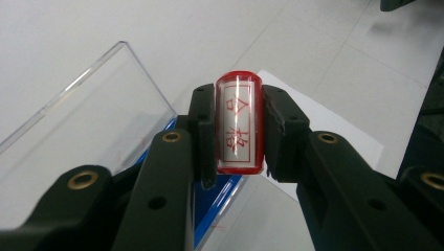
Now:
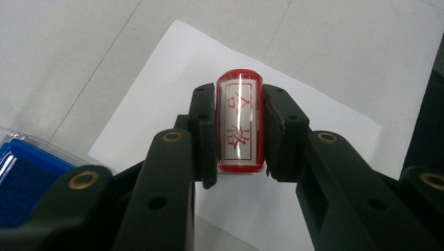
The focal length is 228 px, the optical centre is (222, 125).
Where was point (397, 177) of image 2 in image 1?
[394, 177]
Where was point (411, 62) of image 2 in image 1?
[403, 112]
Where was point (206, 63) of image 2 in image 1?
hidden
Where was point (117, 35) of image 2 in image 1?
hidden
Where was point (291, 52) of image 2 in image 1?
[328, 96]
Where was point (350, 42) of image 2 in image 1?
[364, 95]
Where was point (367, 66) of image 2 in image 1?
[375, 110]
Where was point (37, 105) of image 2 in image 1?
[180, 103]
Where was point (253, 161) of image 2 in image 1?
moved
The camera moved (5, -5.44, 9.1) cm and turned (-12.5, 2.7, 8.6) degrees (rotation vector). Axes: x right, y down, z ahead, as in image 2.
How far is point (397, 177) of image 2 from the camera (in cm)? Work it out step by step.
In image 1: (394, 177)
Lens distortion: small
Without the rotation = (394, 177) rotated by (12.5, -2.7, -8.6) degrees = (378, 102)
Disparity in y = 102 - 177 = -75 px
Pixels from centre = 102 - 125 = -23 px
Depth = (focal length * move down - pixels from centre * move ahead) / disparity = (228 * (-5.44) - (-23) * 9.1) / (-75) = (-1240.32 - (-209.3)) / (-75) = -1031.02 / (-75) = 13.7 cm
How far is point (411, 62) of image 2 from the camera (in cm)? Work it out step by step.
In image 1: (403, 112)
Lens distortion: small
Without the rotation = (403, 112) rotated by (12.5, -2.7, -8.6) degrees = (387, 35)
Disparity in y = 35 - 62 = -27 px
Pixels from centre = 35 - 125 = -90 px
Depth = (focal length * move down - pixels from centre * move ahead) / disparity = (228 * (-5.44) - (-90) * 9.1) / (-27) = (-1240.32 - (-819)) / (-27) = -421.32 / (-27) = 15.6 cm
